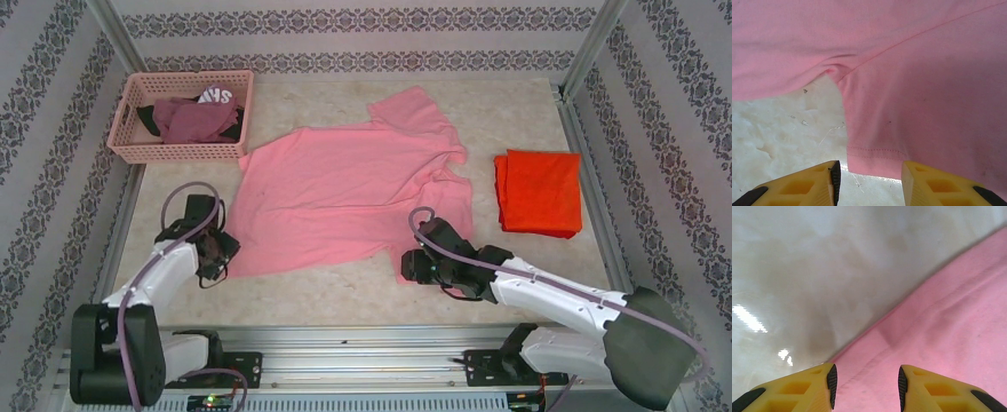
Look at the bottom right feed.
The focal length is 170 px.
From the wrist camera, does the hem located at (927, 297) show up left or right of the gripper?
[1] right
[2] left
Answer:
1
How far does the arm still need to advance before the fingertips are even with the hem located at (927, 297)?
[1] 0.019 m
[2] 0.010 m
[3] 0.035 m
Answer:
3
